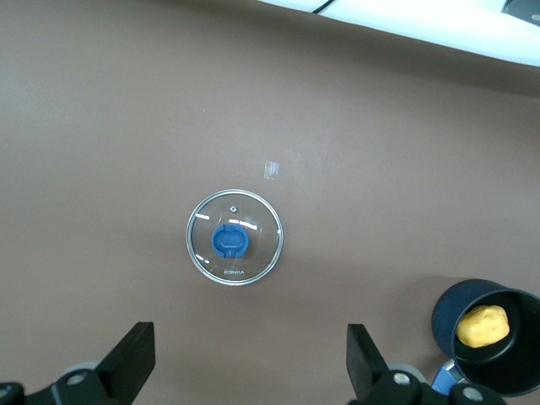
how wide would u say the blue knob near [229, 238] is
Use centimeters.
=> Probably around 6.0 centimeters.
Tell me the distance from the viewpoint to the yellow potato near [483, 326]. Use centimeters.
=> I'd say 52.7 centimeters.
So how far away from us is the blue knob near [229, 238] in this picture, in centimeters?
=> About 53.8 centimeters from the camera.
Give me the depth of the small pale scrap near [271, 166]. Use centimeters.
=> About 57.9 centimeters.
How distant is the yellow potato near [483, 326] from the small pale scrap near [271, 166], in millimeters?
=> Around 439 millimeters.
